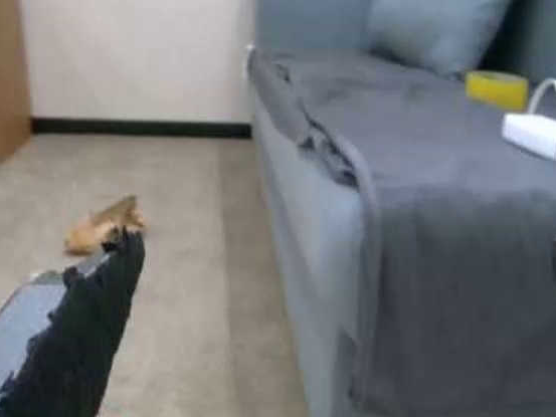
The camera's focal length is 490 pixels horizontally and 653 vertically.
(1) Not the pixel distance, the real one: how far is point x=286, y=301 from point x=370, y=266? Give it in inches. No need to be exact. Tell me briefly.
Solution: I get 19 inches.
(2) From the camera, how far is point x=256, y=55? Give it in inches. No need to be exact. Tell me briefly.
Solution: Around 56 inches.
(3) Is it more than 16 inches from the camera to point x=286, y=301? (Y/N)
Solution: Y
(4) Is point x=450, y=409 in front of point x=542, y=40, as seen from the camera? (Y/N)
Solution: Y
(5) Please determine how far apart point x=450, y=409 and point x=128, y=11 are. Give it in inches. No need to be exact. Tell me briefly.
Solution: Roughly 66 inches.
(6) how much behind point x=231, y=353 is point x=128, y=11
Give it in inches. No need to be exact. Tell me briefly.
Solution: Roughly 40 inches.
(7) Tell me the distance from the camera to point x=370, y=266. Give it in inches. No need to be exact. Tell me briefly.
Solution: It's about 18 inches away.
